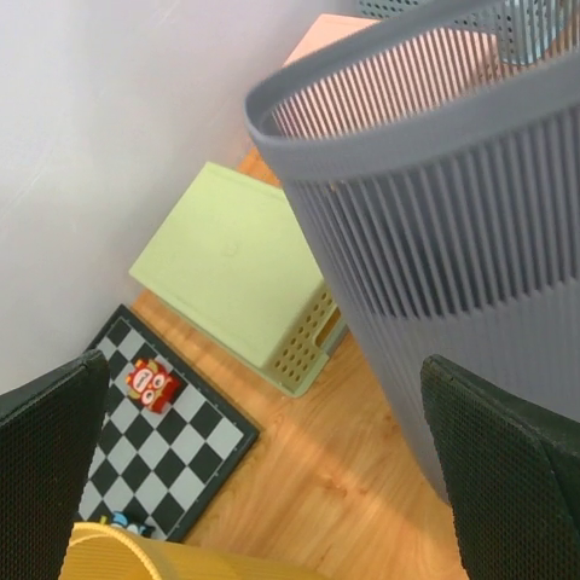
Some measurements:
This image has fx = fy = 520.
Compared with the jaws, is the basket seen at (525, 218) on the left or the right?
right

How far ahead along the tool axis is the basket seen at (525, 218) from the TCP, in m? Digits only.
0.081

